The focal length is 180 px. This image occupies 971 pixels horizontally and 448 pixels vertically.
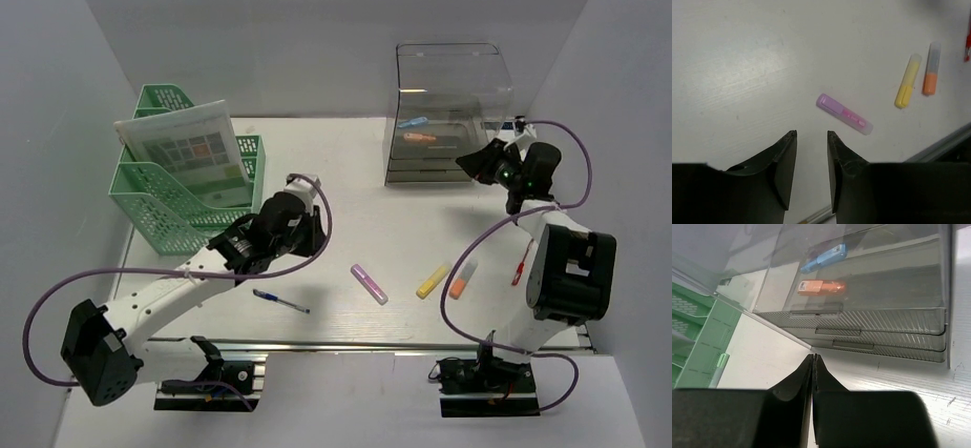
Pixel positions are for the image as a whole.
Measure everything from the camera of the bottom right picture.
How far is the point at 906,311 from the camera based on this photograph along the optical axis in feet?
0.506

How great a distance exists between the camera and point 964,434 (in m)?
0.215

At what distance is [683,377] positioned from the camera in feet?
1.650

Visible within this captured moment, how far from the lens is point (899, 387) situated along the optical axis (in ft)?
0.892

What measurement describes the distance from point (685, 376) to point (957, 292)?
656 mm

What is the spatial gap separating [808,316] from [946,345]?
15.6 cm

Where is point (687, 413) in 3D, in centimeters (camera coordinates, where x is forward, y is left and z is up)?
(3.1, 2.3, -1.3)

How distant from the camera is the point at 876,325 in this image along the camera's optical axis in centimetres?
20.0

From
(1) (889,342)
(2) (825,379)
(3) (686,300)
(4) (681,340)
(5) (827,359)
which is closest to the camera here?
(2) (825,379)

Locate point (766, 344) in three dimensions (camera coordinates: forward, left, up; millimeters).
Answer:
(488, 146, -14)

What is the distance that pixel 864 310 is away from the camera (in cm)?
17.5

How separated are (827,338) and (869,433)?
0.269 meters

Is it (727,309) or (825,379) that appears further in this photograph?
(727,309)

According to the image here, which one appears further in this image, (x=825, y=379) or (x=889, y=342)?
(x=889, y=342)

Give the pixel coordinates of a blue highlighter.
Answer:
(824, 258)

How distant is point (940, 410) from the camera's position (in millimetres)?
235

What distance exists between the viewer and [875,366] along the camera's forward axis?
305 millimetres

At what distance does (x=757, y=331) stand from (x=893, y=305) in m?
0.449
